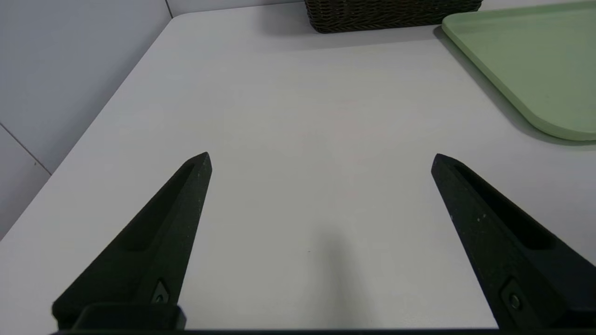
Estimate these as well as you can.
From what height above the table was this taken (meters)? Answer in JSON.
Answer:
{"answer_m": 0.179}
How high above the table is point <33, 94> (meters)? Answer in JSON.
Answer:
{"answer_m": 0.049}
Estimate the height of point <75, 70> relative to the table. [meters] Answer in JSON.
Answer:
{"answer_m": 0.039}
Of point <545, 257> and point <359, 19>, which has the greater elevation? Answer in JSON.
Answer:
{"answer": "point <545, 257>"}
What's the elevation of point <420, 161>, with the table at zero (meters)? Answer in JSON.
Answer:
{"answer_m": 0.000}
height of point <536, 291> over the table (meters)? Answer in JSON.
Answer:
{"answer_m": 0.106}
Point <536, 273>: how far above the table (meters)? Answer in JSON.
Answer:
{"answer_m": 0.109}
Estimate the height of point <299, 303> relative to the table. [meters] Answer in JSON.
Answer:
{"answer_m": 0.000}
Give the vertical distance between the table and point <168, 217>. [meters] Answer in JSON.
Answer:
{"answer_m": 0.114}
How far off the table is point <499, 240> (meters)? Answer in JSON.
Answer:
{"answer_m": 0.103}
